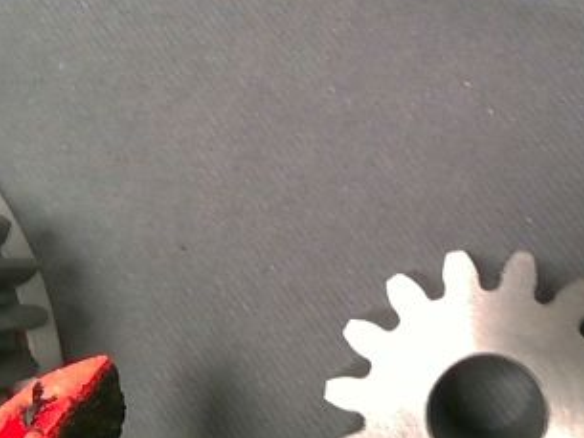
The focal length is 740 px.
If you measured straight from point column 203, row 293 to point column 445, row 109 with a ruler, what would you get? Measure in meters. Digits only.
0.053
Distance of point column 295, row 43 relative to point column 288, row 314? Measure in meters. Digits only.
0.047
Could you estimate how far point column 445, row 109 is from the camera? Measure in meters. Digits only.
0.123
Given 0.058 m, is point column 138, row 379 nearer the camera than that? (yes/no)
no
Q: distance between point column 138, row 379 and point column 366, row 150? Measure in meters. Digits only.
0.057
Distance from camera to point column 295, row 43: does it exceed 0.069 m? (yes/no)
yes
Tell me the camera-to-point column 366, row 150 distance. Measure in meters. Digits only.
0.126
